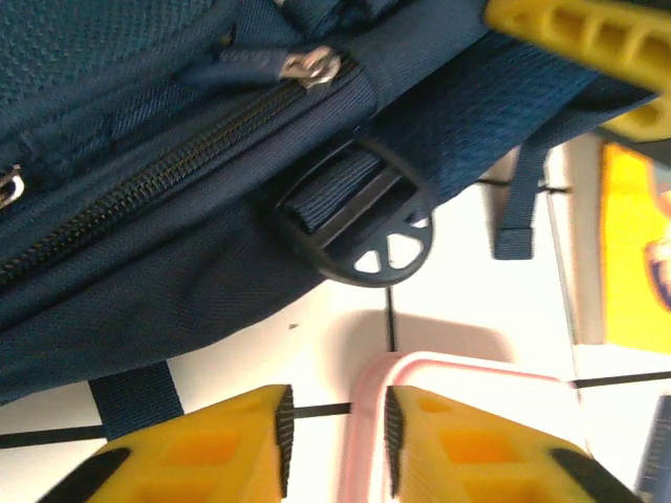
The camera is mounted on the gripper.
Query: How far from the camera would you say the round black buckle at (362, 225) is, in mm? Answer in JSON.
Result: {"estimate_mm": 100}
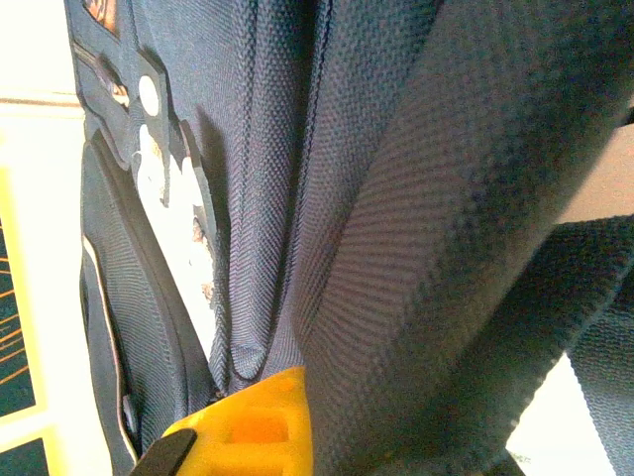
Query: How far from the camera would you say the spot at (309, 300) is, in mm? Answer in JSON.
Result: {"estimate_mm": 97}
